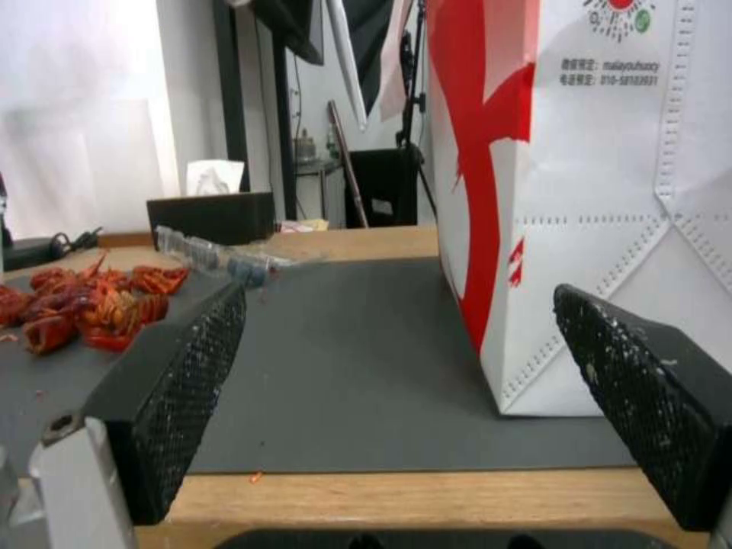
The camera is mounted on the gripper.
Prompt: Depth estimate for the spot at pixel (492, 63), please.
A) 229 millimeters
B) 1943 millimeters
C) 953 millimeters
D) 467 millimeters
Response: A

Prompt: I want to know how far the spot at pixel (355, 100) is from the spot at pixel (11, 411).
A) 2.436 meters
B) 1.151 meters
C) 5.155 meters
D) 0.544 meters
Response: B

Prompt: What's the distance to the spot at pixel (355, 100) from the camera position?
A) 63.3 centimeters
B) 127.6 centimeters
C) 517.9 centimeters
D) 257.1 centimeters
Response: B

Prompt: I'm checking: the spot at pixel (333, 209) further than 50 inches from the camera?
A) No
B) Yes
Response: B

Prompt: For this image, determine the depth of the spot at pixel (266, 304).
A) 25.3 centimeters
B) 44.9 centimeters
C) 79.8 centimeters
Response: B

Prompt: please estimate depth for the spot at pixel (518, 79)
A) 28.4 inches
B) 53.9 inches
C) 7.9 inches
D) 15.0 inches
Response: C

